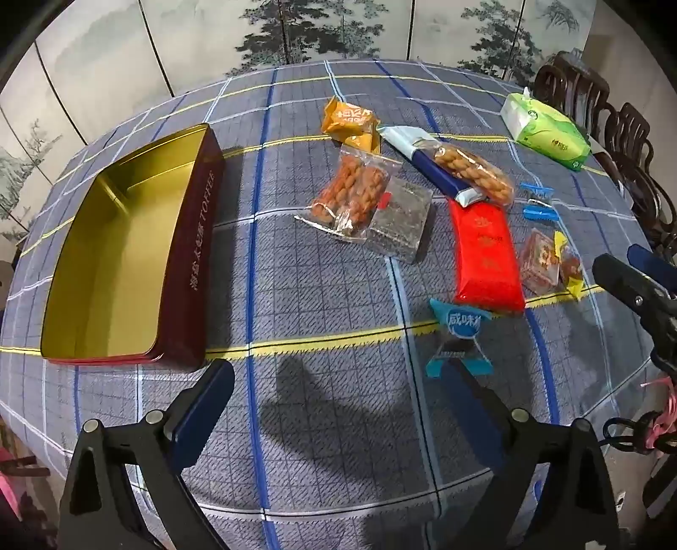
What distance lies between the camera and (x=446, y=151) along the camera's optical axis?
18.2cm

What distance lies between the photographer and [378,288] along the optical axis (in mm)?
177

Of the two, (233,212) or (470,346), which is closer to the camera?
(470,346)

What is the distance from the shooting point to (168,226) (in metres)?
0.21

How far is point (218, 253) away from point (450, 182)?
0.653 feet

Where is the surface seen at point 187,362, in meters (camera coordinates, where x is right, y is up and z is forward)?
(-0.096, -0.048, 0.143)

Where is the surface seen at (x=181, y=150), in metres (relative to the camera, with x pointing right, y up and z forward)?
(-0.176, 0.155, 0.225)

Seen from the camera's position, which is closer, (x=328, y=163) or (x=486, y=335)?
(x=486, y=335)

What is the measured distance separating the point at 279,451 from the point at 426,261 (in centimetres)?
16.4

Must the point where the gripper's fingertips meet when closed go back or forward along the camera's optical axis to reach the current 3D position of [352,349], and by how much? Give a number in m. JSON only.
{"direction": "forward", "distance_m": 0.029}

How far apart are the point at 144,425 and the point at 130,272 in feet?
0.67

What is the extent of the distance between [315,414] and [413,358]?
70mm

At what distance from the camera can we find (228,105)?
317mm

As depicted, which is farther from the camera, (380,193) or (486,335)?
(380,193)

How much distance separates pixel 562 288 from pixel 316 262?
0.22 m

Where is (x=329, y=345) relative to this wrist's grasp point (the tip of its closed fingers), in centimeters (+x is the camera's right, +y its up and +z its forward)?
(-0.5, -0.1, 3.0)

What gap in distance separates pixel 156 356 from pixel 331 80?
455 mm

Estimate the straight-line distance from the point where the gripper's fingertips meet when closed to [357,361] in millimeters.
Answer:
30

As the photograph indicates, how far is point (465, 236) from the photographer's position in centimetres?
17.9

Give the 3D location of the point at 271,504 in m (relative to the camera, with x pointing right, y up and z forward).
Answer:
(-0.040, -0.131, 0.113)

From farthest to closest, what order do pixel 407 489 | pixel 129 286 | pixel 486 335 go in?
pixel 129 286, pixel 486 335, pixel 407 489

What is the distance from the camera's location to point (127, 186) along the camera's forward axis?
0.24 metres

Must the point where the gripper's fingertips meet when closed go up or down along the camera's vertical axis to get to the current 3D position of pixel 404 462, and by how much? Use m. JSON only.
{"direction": "down", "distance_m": 0.069}

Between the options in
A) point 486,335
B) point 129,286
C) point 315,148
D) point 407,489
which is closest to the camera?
point 407,489

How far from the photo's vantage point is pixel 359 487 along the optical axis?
11.9cm

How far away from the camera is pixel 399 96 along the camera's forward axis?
1.004 feet

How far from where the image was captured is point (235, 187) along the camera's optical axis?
224 millimetres
